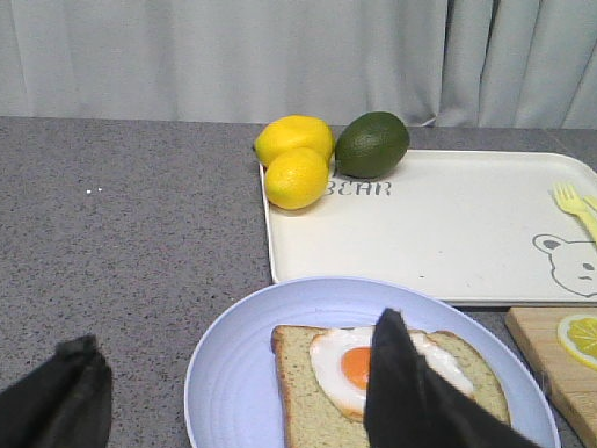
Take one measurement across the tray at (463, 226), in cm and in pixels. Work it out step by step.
Physical span: about 31.2 cm
Edge pixels: (266, 224), (584, 230)
Span in the image = sqrt((584 - 266)^2 + (230 - 224)^2) = 318 px
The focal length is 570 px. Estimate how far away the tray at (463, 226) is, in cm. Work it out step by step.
Depth = focal length * physical span / span in the image = 570 * 31.2 / 318 = 55.9 cm
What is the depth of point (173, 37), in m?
0.673
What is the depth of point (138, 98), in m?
0.715
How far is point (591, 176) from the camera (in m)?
0.639
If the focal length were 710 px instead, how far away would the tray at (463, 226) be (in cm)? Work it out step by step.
Depth = focal length * physical span / span in the image = 710 * 31.2 / 318 = 69.7 cm
